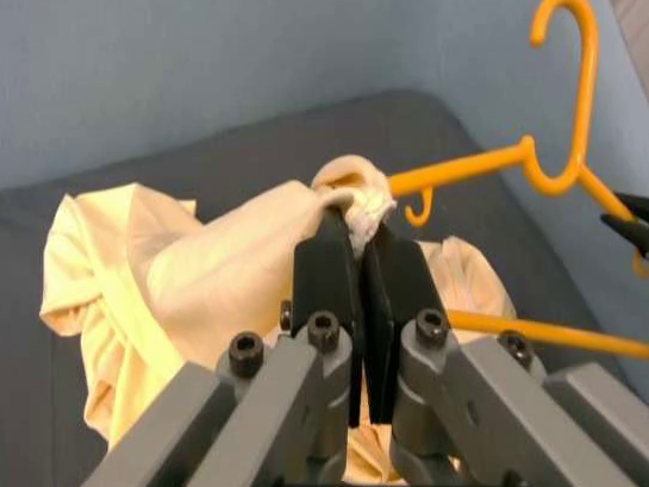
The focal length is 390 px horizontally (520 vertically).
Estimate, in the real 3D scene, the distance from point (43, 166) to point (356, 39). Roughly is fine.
54 cm
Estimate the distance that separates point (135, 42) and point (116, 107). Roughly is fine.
9 cm
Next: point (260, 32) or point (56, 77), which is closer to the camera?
Point (56, 77)
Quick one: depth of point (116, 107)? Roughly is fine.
57 cm
